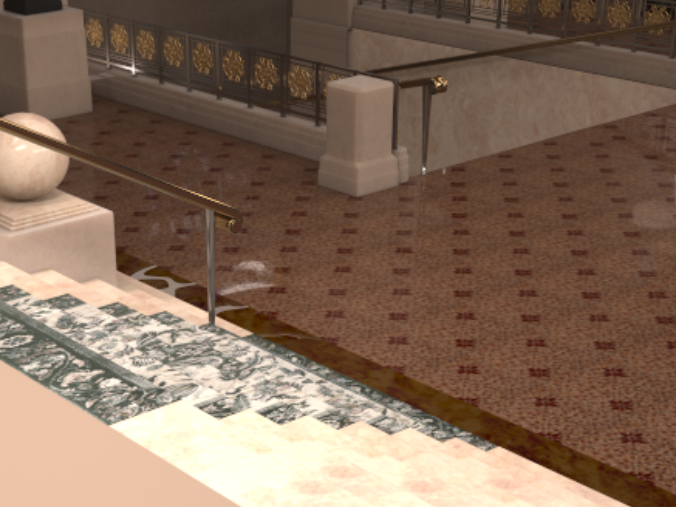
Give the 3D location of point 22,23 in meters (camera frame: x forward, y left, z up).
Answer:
(12.44, 2.87, 2.08)

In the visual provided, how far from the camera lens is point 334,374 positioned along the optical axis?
282 inches

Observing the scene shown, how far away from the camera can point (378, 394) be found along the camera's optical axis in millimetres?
6944

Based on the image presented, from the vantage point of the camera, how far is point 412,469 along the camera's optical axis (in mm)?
5070

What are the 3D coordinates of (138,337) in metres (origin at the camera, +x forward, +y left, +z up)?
(6.20, 0.91, -0.38)

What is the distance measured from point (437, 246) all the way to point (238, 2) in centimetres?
1639

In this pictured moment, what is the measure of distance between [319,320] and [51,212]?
1784 millimetres

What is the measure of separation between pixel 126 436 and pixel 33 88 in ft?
27.9

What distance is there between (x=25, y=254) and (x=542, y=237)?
3949 mm

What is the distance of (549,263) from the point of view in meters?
9.23

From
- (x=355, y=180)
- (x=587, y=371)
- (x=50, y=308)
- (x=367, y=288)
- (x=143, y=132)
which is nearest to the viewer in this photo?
(x=50, y=308)

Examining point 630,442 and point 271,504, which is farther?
point 630,442

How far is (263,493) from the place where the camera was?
14.2 feet

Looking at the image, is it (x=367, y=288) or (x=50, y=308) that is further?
(x=367, y=288)

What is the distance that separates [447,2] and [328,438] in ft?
37.1

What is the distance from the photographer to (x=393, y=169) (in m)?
10.8

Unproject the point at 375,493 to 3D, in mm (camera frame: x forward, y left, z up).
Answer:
(4637, -128, -821)

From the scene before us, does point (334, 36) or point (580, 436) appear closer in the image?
point (580, 436)

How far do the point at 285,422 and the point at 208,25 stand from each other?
20020 millimetres

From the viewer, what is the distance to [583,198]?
10570 mm

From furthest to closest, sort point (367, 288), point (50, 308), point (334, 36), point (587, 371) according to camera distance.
point (334, 36) > point (367, 288) > point (587, 371) > point (50, 308)

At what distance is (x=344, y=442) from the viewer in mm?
5258

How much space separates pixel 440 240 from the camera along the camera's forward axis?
9.66 m
